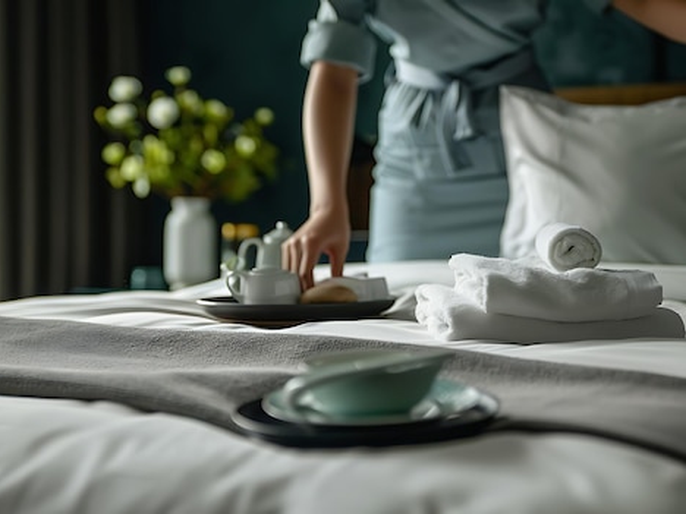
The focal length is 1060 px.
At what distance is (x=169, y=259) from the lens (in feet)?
12.5

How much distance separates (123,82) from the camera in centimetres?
386

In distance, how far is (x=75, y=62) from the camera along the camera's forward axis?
419cm

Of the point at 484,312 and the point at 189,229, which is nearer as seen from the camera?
the point at 484,312

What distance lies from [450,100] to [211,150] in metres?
1.39

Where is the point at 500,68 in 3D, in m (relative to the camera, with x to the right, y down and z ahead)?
(0.41, -0.49, 2.72)

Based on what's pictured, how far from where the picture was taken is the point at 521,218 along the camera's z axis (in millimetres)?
2311

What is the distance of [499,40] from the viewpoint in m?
2.67

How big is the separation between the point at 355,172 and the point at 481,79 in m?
1.17

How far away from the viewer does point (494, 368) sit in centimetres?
109

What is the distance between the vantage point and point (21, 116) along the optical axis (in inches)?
157

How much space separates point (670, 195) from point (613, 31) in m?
1.45

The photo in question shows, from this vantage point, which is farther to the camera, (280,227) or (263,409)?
(280,227)

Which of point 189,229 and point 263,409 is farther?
point 189,229

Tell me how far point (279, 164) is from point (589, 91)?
1.49 metres

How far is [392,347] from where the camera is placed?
3.98 feet

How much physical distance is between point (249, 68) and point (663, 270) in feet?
9.23

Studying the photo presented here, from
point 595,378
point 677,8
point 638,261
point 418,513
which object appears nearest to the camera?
point 418,513

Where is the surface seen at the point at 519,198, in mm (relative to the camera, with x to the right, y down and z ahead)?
(391, -130, 2337)

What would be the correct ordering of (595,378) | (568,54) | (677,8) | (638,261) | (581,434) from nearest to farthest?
1. (581,434)
2. (595,378)
3. (638,261)
4. (677,8)
5. (568,54)

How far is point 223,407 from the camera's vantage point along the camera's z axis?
3.11 ft

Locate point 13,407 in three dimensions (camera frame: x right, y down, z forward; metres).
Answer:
(-0.31, 0.14, 1.02)

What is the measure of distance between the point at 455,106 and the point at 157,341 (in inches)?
59.7
